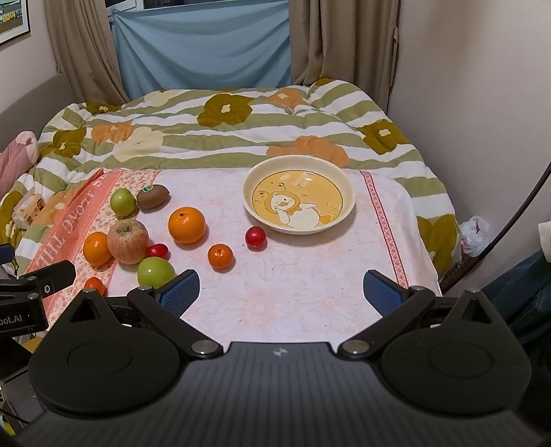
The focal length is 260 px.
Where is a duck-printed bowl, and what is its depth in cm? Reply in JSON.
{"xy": [348, 193], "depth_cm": 44.3}
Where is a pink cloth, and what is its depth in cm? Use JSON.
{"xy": [310, 275], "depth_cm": 35.7}
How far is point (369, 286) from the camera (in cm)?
12.6
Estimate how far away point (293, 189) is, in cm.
47.5
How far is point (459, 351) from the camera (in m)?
0.045
